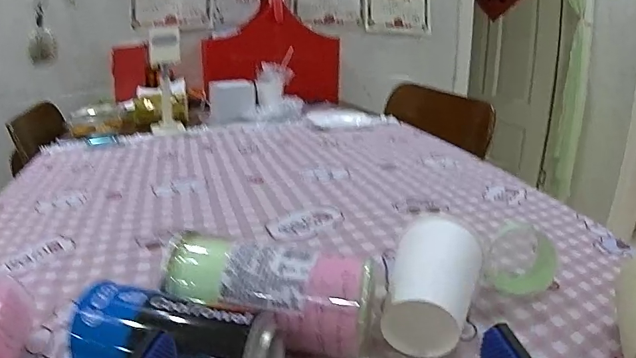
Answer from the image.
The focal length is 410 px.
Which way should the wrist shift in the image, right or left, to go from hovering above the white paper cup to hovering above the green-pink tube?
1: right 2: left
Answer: 2: left
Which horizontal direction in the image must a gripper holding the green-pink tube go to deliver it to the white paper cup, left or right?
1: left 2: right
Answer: 2: right
